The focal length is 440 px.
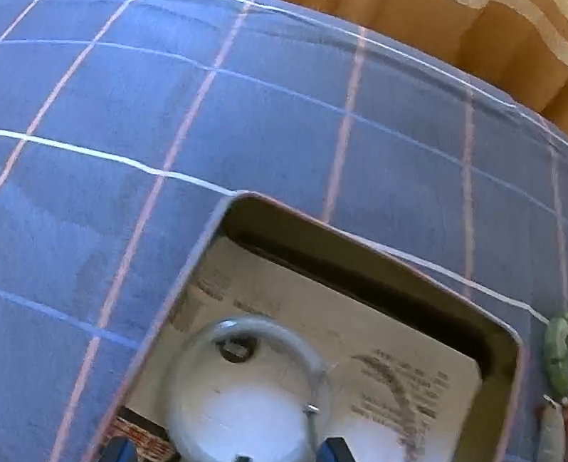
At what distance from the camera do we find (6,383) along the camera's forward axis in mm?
160

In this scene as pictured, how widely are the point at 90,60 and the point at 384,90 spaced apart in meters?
0.204

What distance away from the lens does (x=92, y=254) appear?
20.0 centimetres

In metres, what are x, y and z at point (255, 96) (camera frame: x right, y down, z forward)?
(-0.016, -0.087, 0.273)

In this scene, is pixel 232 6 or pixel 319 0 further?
pixel 319 0

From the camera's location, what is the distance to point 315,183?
24.9 centimetres

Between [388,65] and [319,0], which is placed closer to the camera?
[388,65]

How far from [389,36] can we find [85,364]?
0.658 meters

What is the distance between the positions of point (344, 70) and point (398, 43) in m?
0.077

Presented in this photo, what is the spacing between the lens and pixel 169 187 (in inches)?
8.95

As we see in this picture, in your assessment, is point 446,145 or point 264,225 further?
point 446,145

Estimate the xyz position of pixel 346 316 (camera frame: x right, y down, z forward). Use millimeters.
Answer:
(31, 41, 209)

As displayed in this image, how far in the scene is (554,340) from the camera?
22.7 cm

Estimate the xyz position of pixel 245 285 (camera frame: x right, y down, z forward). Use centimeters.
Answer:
(-1.8, 2.6, 20.7)

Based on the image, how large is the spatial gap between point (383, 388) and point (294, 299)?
6.1 cm

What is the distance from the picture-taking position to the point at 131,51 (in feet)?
0.905

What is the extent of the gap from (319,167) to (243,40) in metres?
0.121

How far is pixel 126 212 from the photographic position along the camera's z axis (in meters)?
0.215

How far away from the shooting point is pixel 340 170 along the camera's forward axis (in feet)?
0.845

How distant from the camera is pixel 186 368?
0.181m

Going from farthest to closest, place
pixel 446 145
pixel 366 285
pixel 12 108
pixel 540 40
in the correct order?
pixel 540 40
pixel 446 145
pixel 12 108
pixel 366 285

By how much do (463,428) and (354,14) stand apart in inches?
22.68

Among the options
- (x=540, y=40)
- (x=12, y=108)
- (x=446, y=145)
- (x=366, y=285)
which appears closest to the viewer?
(x=366, y=285)
